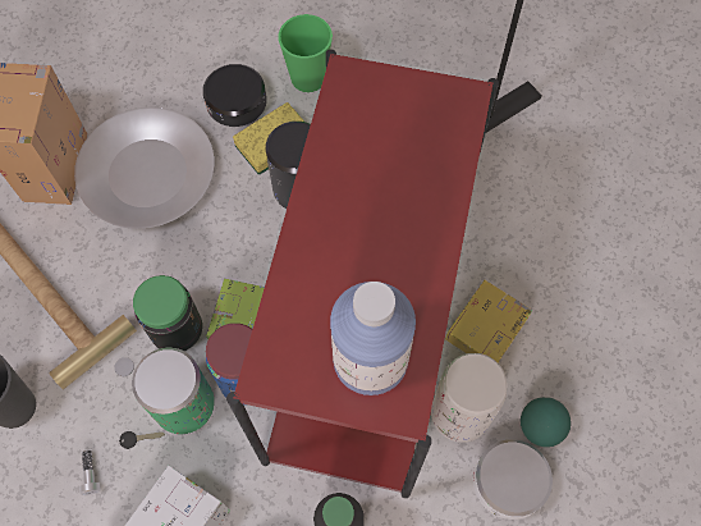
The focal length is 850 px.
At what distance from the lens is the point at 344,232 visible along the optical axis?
77.9 cm

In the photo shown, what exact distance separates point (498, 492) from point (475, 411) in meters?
0.125

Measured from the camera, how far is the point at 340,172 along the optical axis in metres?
0.805

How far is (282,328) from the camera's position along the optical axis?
29.21 inches

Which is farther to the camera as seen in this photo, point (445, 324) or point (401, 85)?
point (401, 85)

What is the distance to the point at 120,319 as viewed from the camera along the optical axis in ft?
3.368

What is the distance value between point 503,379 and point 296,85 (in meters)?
0.530

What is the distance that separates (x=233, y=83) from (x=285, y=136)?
0.171 m

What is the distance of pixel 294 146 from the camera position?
1025mm

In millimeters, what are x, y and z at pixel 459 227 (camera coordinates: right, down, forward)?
(101, -33, 781)

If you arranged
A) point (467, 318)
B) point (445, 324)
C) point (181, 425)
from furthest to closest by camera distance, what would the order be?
1. point (467, 318)
2. point (181, 425)
3. point (445, 324)

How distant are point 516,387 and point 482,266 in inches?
6.31

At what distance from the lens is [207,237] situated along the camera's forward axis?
43.24 inches

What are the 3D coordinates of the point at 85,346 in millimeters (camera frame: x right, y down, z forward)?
(-319, 100, 1013)

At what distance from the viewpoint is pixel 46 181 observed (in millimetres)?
1061

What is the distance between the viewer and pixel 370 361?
0.630 m

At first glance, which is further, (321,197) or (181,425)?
(181,425)
